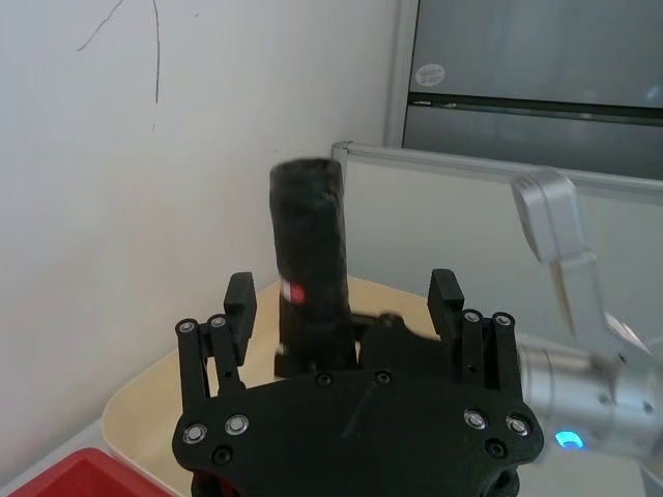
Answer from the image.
**Question:** I want to know how far the point at column 220, row 86 is from the camera.
**Answer:** 19 in

**Question:** Depth reading at the point at column 639, row 35?
**Answer:** 29 in

**Question:** how far apart the point at column 610, row 78 and the point at column 639, row 35
**Answer:** 3 in

